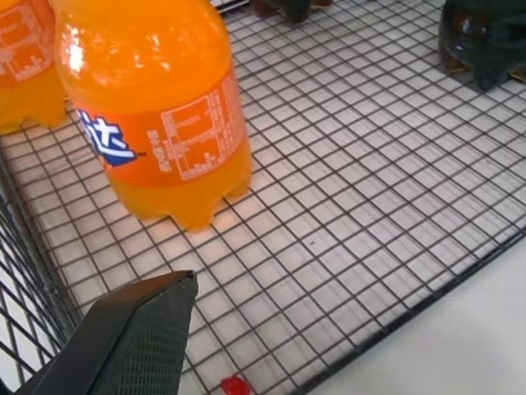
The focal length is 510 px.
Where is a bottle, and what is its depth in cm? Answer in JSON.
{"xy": [145, 58], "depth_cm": 16.6}
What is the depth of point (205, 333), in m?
0.197
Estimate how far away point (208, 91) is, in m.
0.182
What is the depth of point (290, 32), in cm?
33.0
